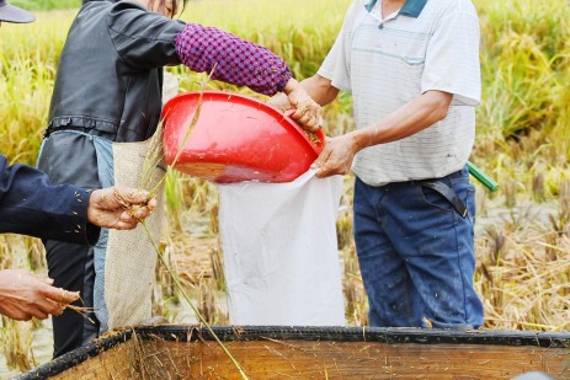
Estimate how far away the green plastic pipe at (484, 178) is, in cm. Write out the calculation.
Opposite edges: (466, 163), (497, 190)
Actual size ≈ 12.6 cm
Size in the image = √((497 - 466)² + (190 - 163)²) = 41 px
Focal length ≈ 1140 px
Depth = focal length · actual size / size in the image = 1140 · 12.6 / 41 = 350.3 cm
